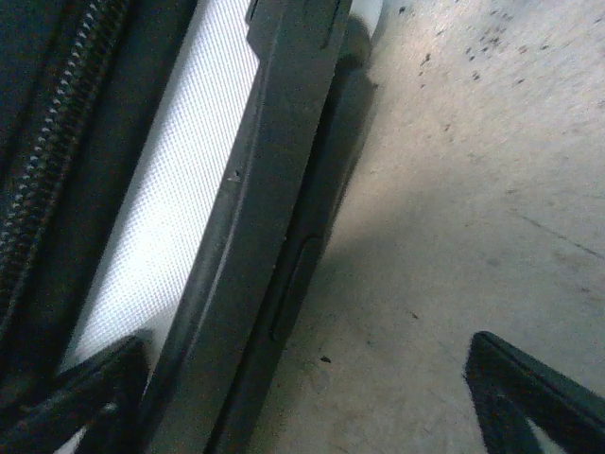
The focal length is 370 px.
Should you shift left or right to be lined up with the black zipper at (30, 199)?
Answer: left
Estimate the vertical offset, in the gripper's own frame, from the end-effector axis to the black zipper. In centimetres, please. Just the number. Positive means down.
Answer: -4.4
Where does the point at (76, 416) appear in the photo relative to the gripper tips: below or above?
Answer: below
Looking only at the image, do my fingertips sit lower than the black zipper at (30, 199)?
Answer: yes
